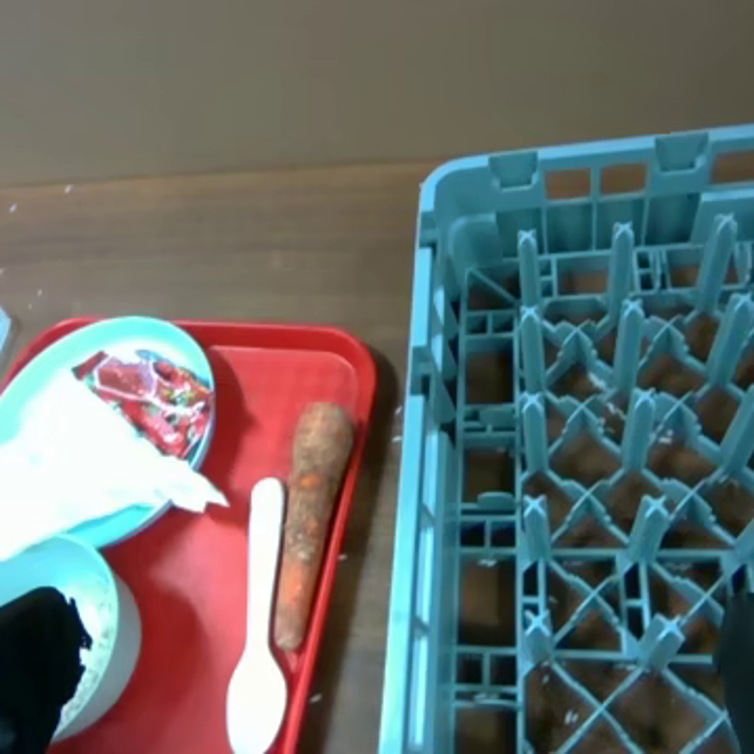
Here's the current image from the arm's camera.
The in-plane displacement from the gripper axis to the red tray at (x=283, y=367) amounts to 0.082 meters to the left and 0.125 meters down.
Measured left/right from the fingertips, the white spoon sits 0.077 meters to the left.
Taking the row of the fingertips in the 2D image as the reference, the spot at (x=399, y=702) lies below it.
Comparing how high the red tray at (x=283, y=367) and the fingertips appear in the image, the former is higher.
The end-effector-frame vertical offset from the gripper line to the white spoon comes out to 0.242 meters down.
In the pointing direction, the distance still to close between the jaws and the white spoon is 0.189 meters.
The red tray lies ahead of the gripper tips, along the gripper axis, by 0.371 meters.
